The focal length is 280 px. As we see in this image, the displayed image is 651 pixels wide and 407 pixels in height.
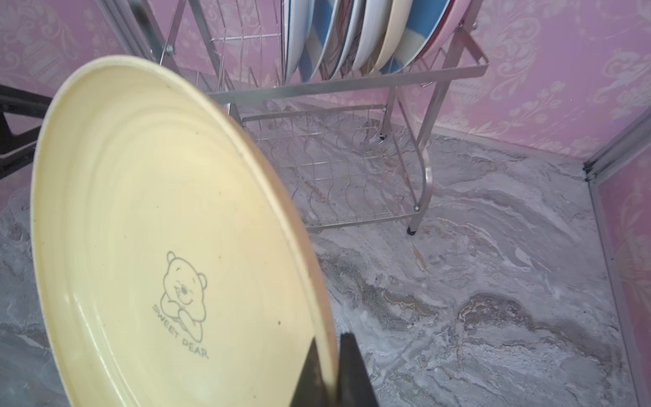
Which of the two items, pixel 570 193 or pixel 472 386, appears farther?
pixel 570 193

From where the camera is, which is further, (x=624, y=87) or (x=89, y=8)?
(x=89, y=8)

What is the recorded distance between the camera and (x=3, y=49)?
0.552 metres

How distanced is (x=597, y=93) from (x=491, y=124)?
0.181m

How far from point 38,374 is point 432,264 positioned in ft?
2.069

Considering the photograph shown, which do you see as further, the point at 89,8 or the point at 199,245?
the point at 89,8

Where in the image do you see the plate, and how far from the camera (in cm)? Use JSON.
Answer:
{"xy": [171, 228], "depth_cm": 13.8}

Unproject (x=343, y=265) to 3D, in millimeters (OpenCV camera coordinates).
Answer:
(33, 101, 503)

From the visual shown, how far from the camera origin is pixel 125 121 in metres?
0.125

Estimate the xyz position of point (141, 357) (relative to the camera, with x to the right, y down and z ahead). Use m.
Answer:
(-0.104, 0.081, 0.165)

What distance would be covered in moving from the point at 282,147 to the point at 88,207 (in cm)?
49.9

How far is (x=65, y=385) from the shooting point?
0.541ft

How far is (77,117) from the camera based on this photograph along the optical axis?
0.129m

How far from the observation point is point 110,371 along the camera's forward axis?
17.1cm

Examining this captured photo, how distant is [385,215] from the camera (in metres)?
0.553

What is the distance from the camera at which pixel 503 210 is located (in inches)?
21.81

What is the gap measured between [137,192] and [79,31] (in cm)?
81.0

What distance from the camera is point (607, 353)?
16.96 inches
